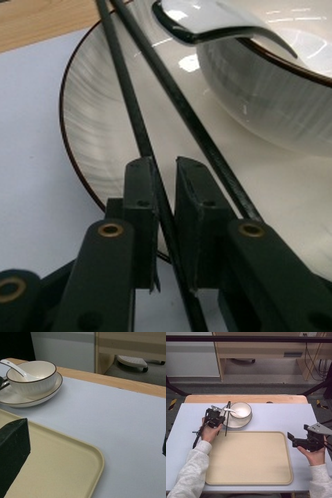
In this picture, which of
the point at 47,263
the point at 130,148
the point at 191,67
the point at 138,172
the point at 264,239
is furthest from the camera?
the point at 191,67

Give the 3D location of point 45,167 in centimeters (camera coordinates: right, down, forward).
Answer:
(-6.2, 0.1, 14.8)

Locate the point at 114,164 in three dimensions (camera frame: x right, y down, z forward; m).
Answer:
(-0.024, -0.001, 0.138)

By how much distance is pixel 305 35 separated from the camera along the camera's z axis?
15.9 centimetres

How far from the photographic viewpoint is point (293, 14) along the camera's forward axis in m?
0.157

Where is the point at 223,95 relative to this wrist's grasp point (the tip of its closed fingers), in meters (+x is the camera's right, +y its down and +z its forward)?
(0.025, -0.035, 0.008)

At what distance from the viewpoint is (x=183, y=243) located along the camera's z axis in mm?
89

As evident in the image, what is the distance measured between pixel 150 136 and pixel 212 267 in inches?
3.44

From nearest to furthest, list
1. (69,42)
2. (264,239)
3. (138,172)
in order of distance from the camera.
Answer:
(264,239) → (138,172) → (69,42)

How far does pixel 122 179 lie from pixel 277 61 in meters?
0.077

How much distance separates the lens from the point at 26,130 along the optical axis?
159mm

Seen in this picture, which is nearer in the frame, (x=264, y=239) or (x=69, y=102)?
(x=264, y=239)

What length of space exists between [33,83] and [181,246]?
14.3 cm

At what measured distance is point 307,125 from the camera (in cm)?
10.3

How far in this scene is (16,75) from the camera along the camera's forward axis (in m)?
0.179

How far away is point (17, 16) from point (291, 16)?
0.212 meters

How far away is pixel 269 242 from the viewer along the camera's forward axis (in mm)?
68

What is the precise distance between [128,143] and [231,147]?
5.2cm

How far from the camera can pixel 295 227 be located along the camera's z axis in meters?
0.135

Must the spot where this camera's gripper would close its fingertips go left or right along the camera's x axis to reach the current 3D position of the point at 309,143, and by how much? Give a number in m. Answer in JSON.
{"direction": "right", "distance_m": 0.053}

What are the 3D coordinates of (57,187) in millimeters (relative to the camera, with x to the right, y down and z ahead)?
(-54, 11, 143)

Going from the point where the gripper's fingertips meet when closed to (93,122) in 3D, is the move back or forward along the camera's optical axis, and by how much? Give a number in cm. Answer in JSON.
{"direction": "forward", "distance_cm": 2.9}

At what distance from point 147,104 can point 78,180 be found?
0.182 ft

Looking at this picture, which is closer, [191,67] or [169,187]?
[169,187]

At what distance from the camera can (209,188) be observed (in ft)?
0.276

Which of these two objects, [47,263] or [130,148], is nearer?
[47,263]

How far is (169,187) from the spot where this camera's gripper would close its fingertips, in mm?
16
